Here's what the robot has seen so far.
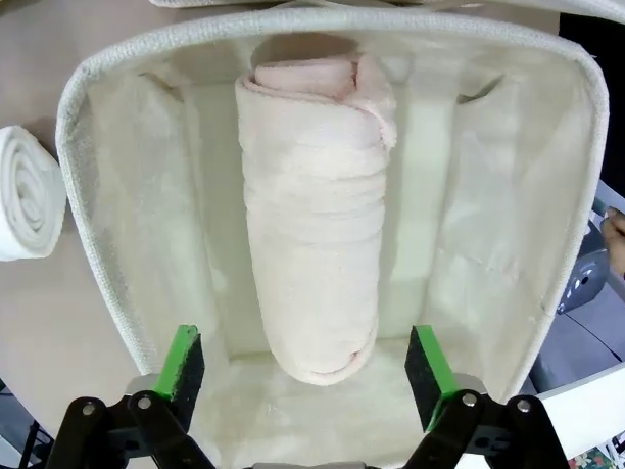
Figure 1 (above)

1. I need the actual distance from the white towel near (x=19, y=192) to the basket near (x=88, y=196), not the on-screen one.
4.5in
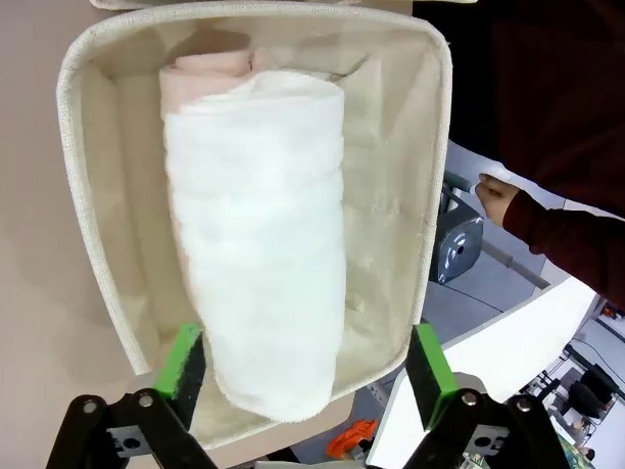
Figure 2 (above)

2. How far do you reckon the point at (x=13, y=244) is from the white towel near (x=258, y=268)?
8.3in
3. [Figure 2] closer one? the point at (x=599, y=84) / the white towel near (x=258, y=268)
the white towel near (x=258, y=268)
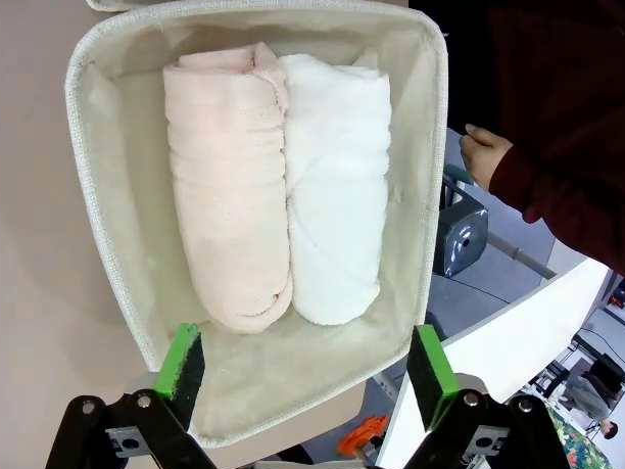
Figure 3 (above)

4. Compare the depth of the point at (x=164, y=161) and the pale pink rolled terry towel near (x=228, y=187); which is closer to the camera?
the pale pink rolled terry towel near (x=228, y=187)
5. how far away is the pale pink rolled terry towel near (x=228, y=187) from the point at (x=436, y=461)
7.4in
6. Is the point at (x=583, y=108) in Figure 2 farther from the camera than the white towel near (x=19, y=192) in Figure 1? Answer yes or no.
yes
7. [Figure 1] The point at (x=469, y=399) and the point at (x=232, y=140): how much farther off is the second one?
5.2in
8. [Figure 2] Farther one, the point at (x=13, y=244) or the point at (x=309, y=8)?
the point at (x=13, y=244)
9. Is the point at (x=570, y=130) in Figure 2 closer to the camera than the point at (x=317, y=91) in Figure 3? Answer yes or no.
no
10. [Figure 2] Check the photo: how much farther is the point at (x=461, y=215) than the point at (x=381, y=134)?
37.4in
